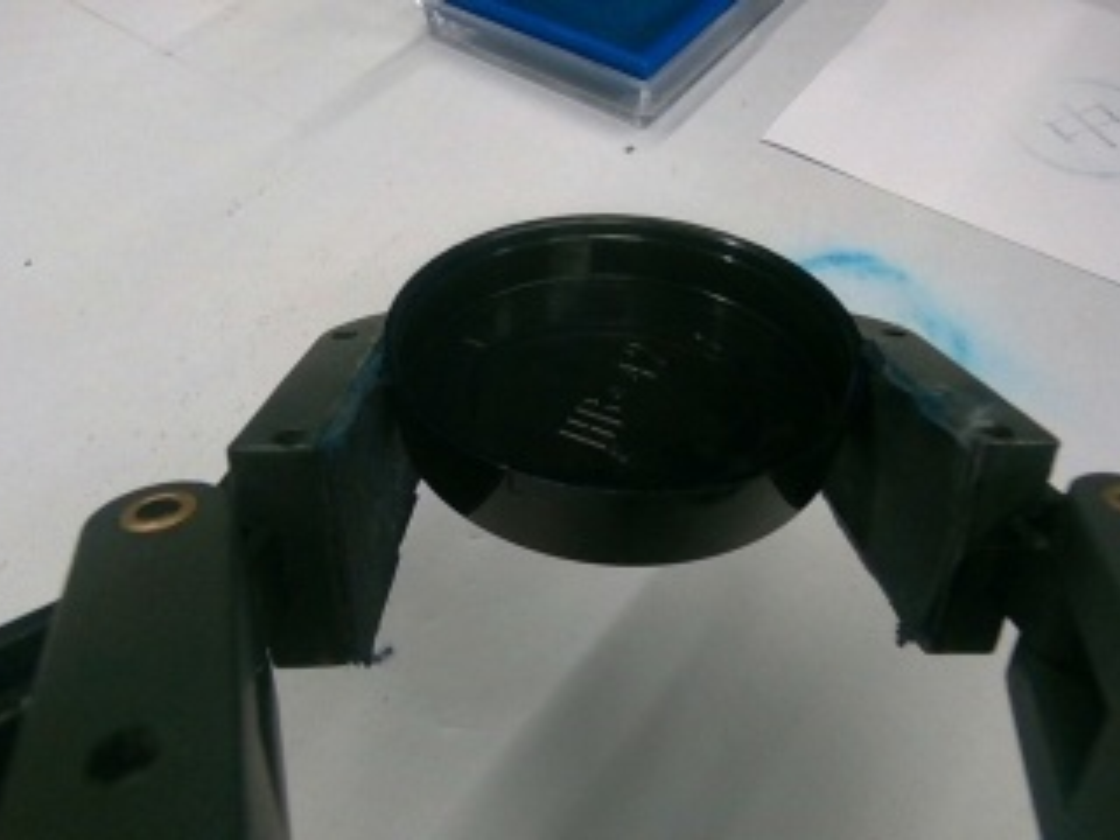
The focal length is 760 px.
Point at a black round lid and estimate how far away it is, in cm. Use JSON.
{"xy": [621, 379], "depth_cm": 11.4}
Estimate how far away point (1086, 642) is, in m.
0.067
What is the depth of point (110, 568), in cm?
6.6
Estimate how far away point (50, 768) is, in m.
0.049
